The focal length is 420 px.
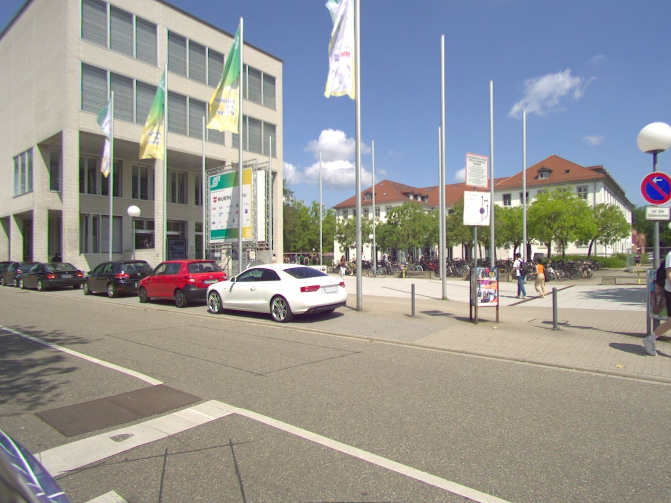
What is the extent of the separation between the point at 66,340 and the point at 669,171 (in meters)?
11.4

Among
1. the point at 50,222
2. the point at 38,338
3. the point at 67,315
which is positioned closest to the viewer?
the point at 38,338

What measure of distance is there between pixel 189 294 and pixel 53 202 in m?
22.3

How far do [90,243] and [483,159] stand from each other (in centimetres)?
3024

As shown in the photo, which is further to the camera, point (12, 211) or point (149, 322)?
point (12, 211)

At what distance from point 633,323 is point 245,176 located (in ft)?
46.7

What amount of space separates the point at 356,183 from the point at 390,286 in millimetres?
11600

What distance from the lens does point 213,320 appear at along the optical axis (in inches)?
440

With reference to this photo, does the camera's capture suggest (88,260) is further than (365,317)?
Yes

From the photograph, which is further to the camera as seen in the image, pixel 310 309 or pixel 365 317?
pixel 365 317

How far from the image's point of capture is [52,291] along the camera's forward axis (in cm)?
2168

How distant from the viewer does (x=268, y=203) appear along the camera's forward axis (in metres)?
17.8

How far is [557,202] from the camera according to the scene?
2570 centimetres

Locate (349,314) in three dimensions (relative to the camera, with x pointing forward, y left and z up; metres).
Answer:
(10.96, -0.38, -1.61)

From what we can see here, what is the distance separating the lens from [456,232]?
99.4ft

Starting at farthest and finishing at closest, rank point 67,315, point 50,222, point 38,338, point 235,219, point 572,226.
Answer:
point 50,222
point 572,226
point 235,219
point 67,315
point 38,338

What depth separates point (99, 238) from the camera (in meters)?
31.7

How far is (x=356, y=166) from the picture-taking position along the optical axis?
11760 mm

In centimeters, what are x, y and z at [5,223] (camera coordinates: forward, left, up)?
(3518, 2669, 220)

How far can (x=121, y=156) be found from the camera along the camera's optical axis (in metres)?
31.9

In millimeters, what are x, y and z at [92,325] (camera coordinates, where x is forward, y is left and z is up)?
(10090, 5684, -1682)

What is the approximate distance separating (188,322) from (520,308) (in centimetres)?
957

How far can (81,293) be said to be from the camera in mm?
20546
